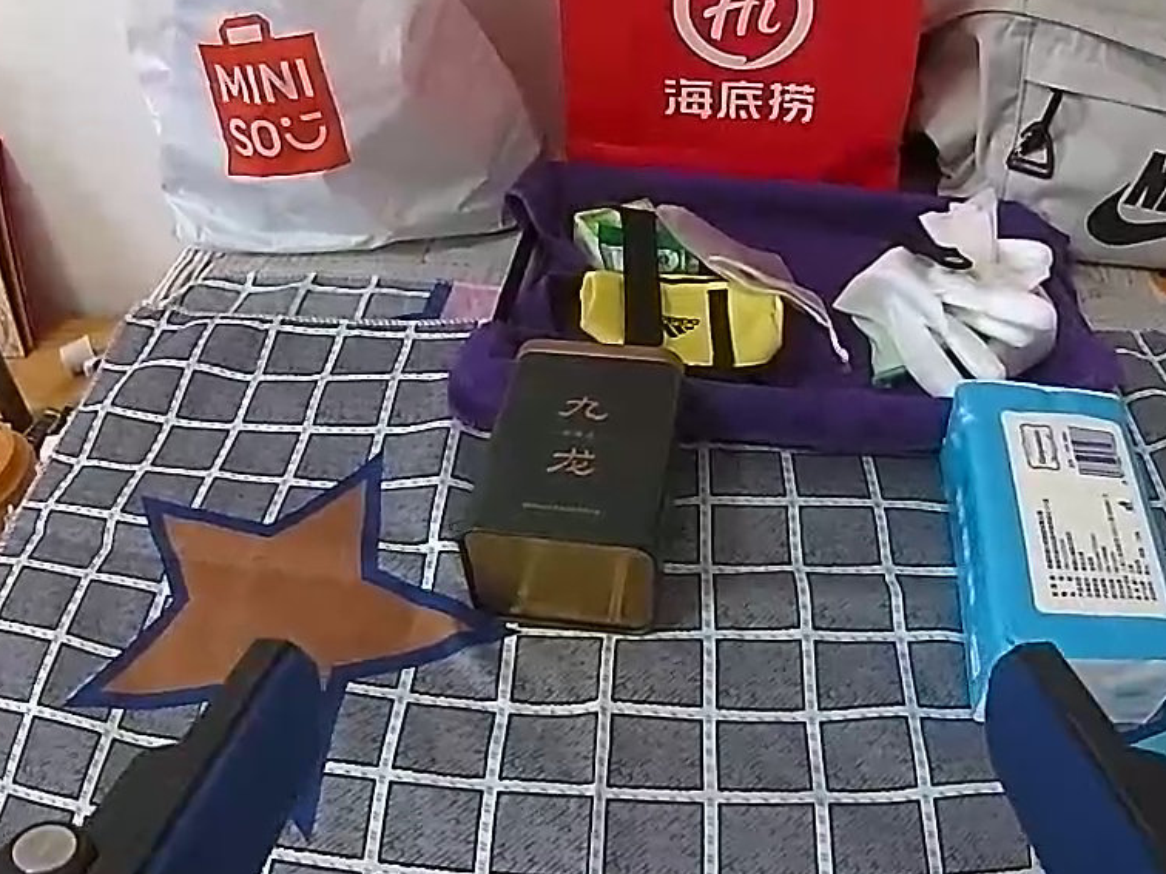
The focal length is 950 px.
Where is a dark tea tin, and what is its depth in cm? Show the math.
Pixel: (572, 483)
Endpoints: (499, 417), (677, 442)
Size in the image = sqrt((677 - 499)**2 + (442 - 417)**2) = 180 px
Actual size ~ 7.9 cm
Depth = focal length * actual size / size in the image = 950 * 7.9 / 180 = 41.7 cm
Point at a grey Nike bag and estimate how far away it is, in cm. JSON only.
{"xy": [1151, 144], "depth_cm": 56.5}
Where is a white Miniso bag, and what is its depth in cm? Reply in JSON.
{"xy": [299, 22], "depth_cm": 46.3}
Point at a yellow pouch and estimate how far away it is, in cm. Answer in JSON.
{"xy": [684, 315], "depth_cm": 51.3}
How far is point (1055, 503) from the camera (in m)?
0.386
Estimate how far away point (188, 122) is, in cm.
52.7
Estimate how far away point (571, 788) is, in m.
0.347
